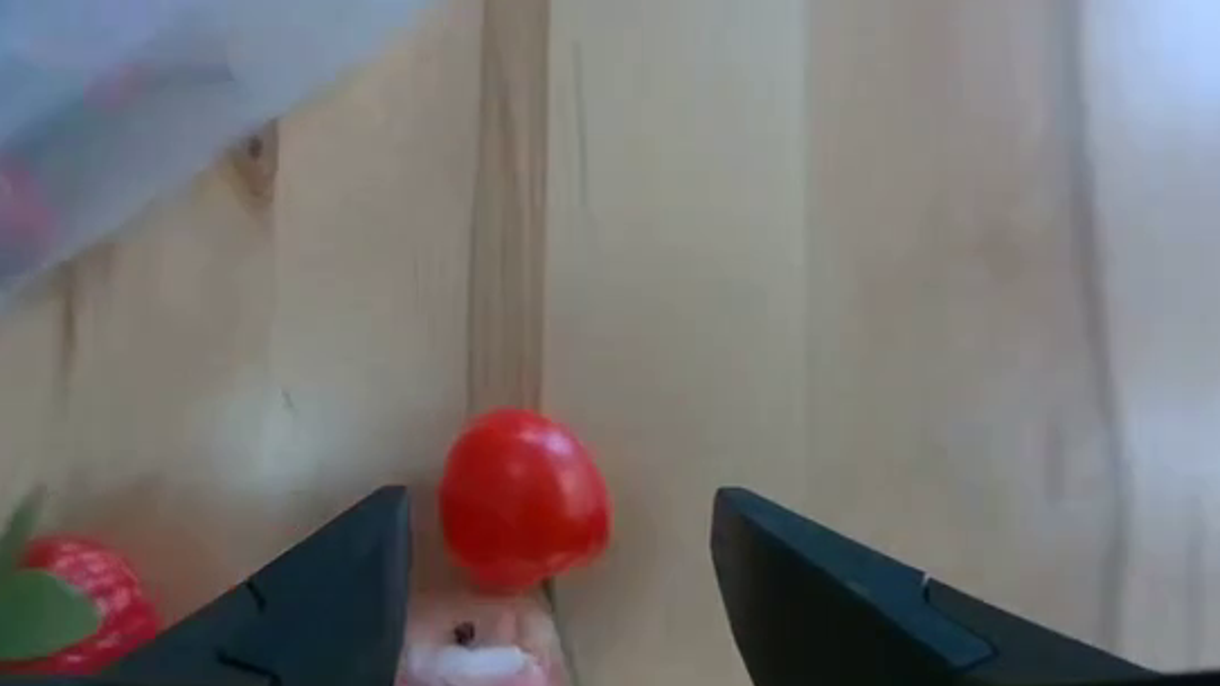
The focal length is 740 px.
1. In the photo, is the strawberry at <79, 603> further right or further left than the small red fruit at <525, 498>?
left
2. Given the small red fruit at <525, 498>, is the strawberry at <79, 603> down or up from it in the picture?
down
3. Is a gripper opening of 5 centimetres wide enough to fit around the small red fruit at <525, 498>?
yes
